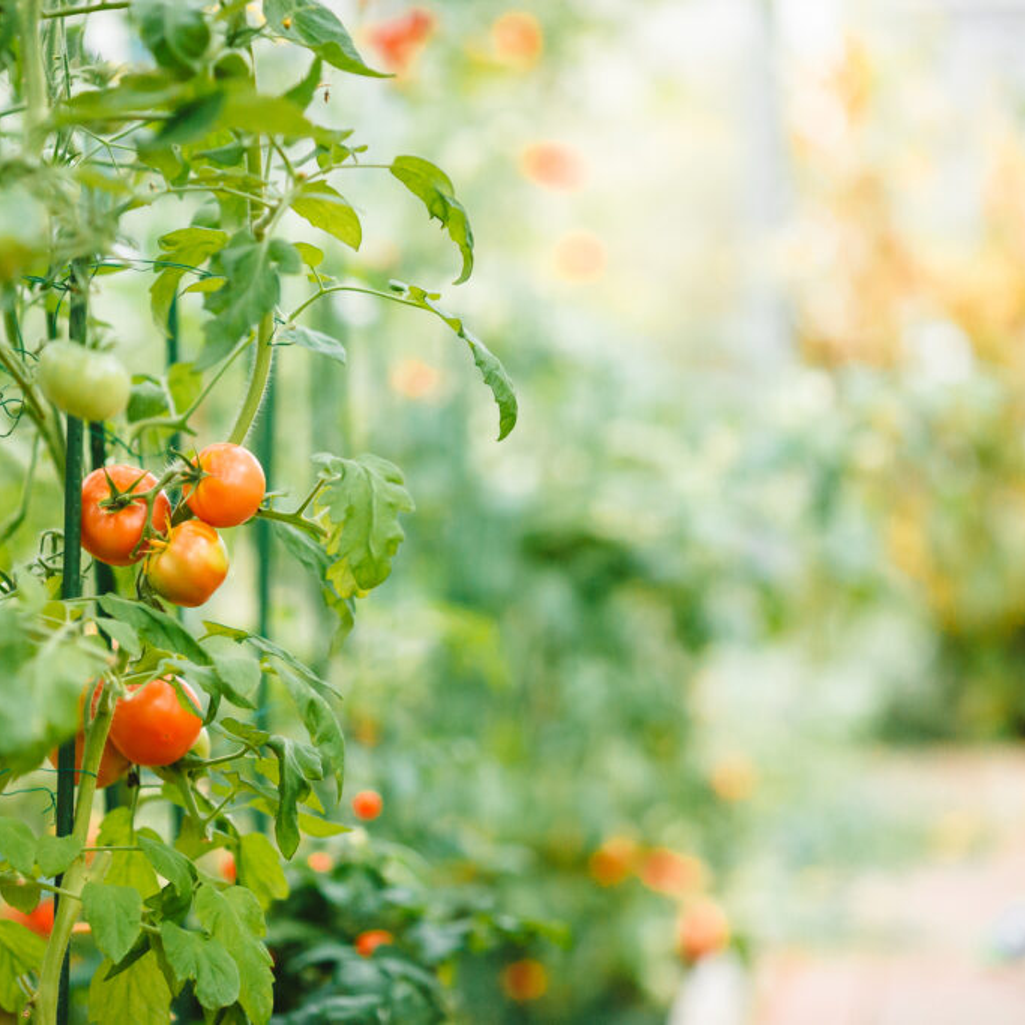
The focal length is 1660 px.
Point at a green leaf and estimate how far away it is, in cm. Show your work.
Pixel: (477, 356)
Opposite edges: (401, 281), (518, 419)
Size in pixels = sqrt((518 - 401)^2 + (419 - 281)^2) = 181 px
Actual size ≈ 11.1 cm
Distance = focal length * actual size / size in pixels = 1660 * 11.1 / 181 = 101.8 cm
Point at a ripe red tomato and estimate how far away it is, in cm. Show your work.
Pixel: (122, 520)
Opposite edges: (111, 565), (128, 465)
Size in pixels = sqrt((128 - 111)^2 + (565 - 465)^2) = 101 px
Actual size ≈ 6.1 cm
Distance = focal length * actual size / size in pixels = 1660 * 6.1 / 101 = 100.3 cm
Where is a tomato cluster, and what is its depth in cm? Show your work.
Pixel: (168, 530)
Opposite edges: (83, 547), (263, 492)
Size in pixels = sqrt((263 - 83)^2 + (547 - 492)^2) = 188 px
Actual size ≈ 11.4 cm
Distance = focal length * actual size / size in pixels = 1660 * 11.4 / 188 = 100.7 cm
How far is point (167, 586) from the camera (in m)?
1.007
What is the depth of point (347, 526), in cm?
102.7
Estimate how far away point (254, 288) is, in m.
0.930
